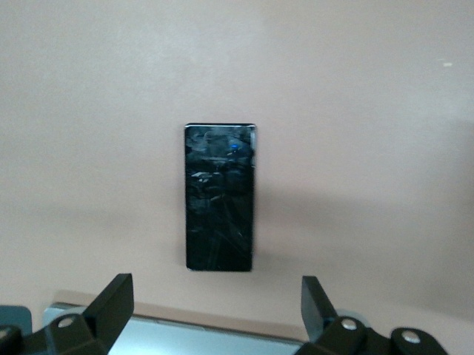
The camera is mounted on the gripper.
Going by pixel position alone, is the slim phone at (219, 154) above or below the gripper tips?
above
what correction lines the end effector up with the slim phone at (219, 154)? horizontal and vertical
left by 0.7 cm and up by 6.9 cm
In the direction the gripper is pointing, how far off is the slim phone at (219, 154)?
about 12.9 cm
